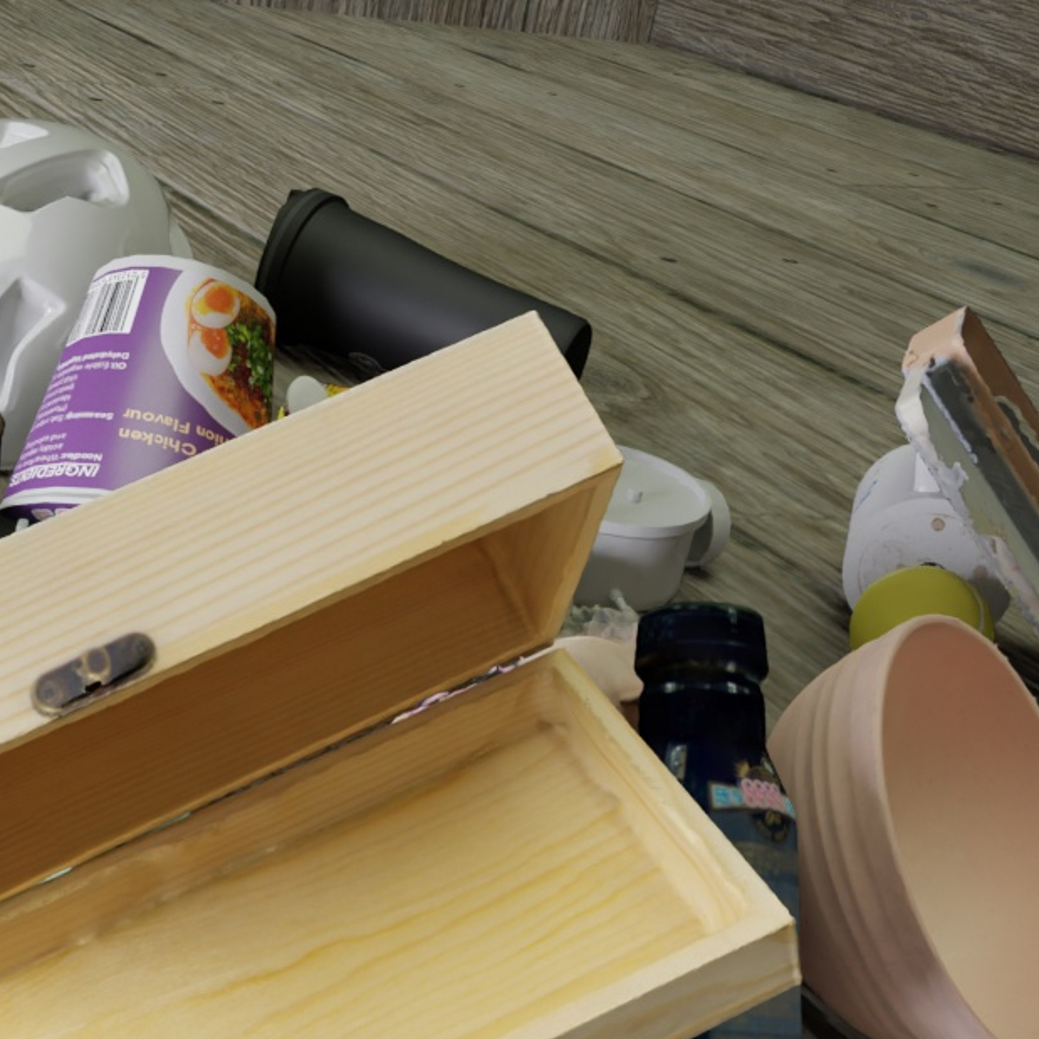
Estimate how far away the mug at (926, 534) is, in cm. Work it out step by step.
Edges: (883, 455), (998, 619)
True size across the view ≈ 10.5 cm
Size in pixels = √((998 − 883)² + (619 − 455)²) = 200 px
Focal length ≈ 1540 px
Depth = focal length × true size ÷ size in pixels = 1540 × 10.5 ÷ 200 = 80.8 cm
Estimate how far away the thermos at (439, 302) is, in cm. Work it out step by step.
Edges: (272, 224), (579, 377)
True size across the view ≈ 22.7 cm
Size in pixels = √((579 − 272)² + (377 − 224)²) = 343 px
Depth = focal length × true size ÷ size in pixels = 1540 × 22.7 ÷ 343 = 101.9 cm
